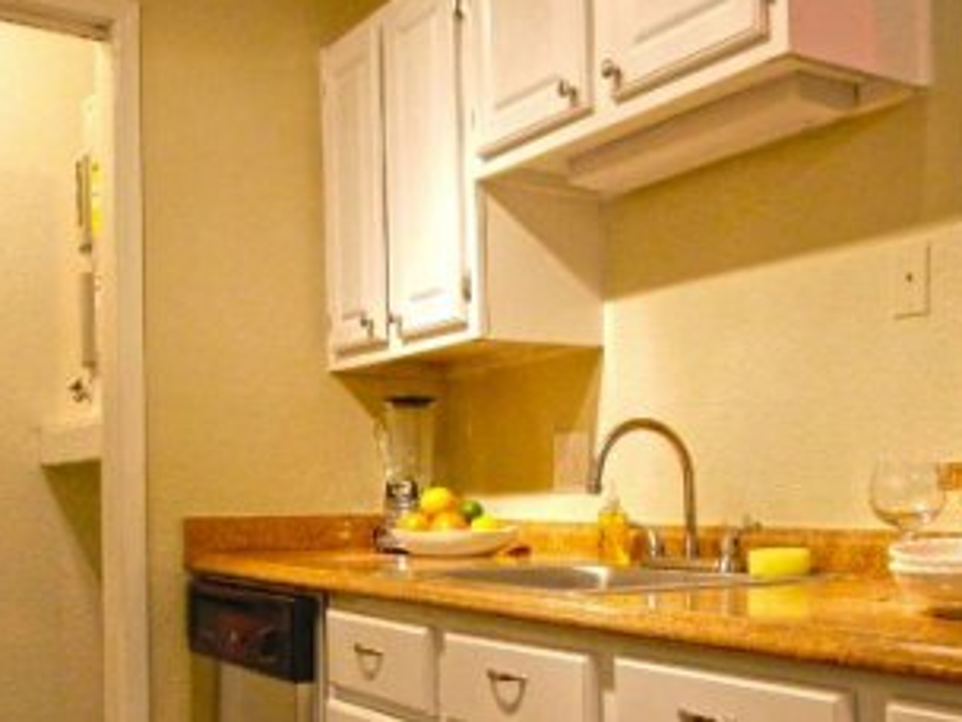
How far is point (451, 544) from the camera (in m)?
2.666
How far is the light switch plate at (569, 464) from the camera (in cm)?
279.2
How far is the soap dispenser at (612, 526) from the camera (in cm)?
242.4
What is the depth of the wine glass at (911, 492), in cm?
167.7
